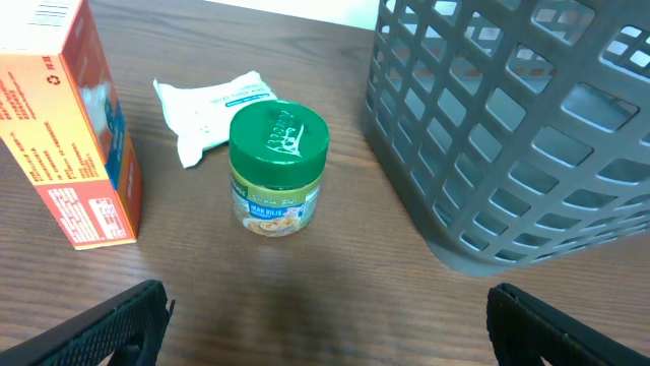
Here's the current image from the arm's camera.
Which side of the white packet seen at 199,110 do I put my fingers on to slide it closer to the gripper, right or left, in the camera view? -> Left
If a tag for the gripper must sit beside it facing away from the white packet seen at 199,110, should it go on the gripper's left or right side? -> Right
